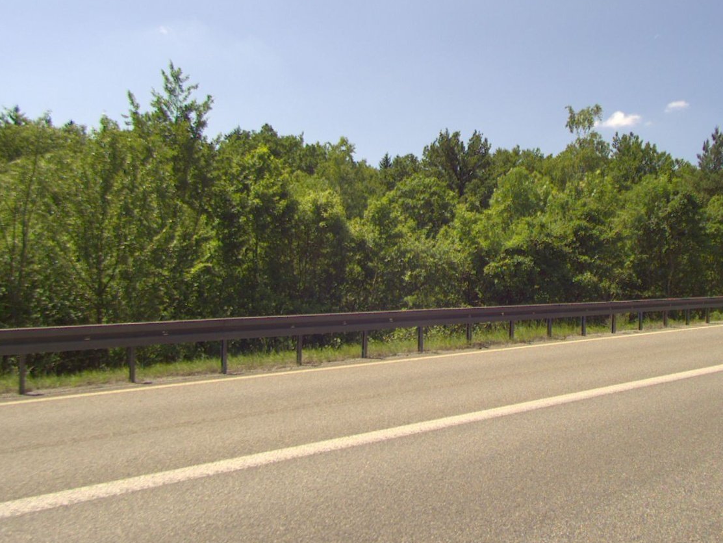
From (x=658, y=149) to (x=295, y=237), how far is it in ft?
190

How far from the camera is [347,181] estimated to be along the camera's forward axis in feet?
105

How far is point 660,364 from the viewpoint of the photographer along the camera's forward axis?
1005cm

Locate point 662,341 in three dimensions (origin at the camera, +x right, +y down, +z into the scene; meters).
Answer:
(6.47, 1.44, 13.38)

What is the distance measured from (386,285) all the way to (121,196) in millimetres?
9300

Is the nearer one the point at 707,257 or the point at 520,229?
the point at 520,229

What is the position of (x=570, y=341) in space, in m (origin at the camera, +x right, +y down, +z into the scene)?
(4.44, 1.42, 13.39)

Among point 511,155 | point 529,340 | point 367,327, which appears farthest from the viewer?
point 511,155

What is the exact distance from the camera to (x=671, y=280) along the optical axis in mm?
32281

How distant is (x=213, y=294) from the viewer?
21713 mm

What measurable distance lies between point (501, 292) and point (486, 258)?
1.28 meters

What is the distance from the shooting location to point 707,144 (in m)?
40.8

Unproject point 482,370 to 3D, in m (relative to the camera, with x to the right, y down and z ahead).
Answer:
(1.84, 1.44, 9.60)

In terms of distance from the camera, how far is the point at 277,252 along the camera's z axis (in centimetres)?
2110

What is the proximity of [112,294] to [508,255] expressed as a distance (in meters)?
13.1

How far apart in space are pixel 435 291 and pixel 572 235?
5385 millimetres

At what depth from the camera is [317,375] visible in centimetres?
917

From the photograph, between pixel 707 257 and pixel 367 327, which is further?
pixel 707 257

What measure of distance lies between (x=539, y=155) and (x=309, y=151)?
1076 inches

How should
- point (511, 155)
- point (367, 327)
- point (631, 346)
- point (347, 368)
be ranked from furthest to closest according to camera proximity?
point (511, 155)
point (631, 346)
point (367, 327)
point (347, 368)

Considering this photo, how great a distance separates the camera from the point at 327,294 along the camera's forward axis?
2201 cm

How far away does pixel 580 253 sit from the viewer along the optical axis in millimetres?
22340

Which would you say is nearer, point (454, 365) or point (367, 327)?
point (454, 365)
